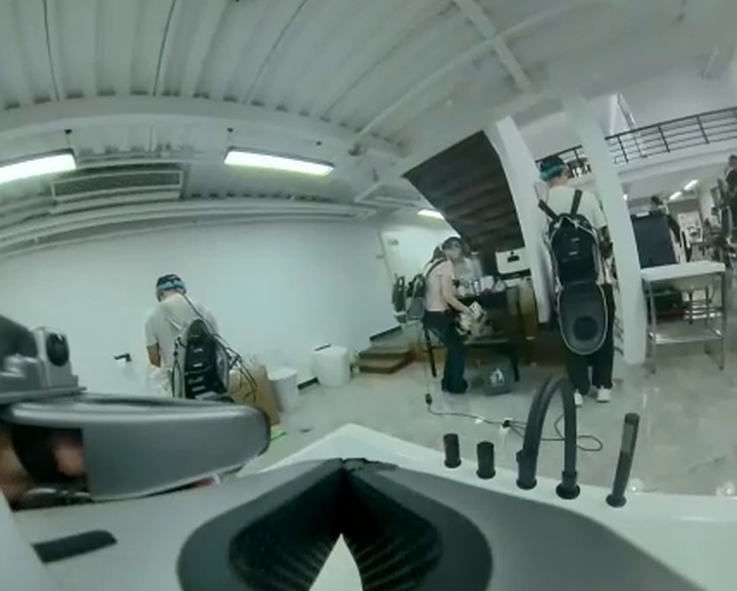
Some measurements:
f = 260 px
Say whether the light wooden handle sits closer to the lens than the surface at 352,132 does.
I can't see the light wooden handle here.
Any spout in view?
Yes
